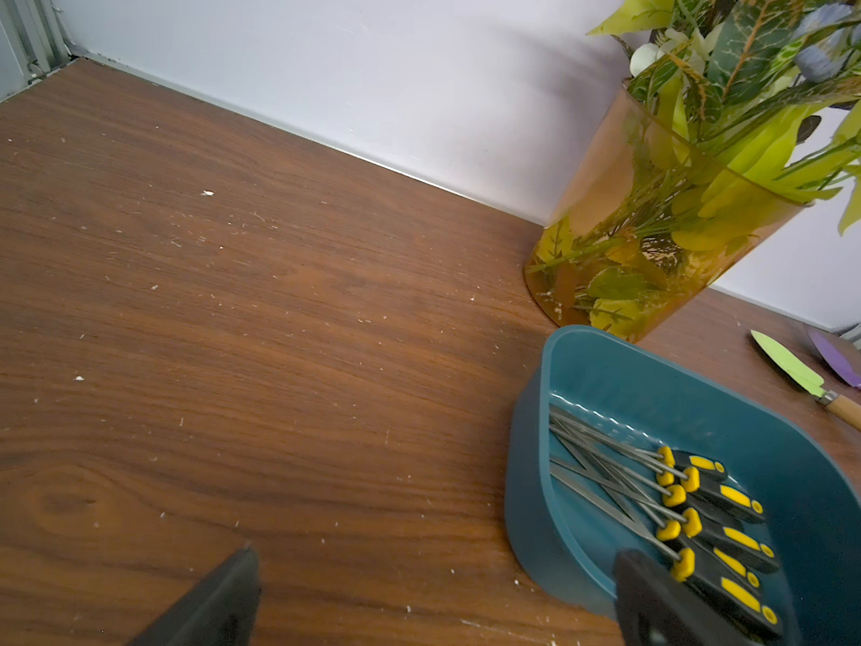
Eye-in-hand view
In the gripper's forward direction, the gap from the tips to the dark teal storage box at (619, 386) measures 17.6 centimeters.
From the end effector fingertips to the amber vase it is 29.6 centimeters.
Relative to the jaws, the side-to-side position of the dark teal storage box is 14.5 centimeters right.
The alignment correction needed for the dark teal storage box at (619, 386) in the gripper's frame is 14.5 centimeters right and 6.2 centimeters down.
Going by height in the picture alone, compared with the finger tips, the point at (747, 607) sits lower.
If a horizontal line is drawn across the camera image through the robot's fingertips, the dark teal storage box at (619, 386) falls above it.
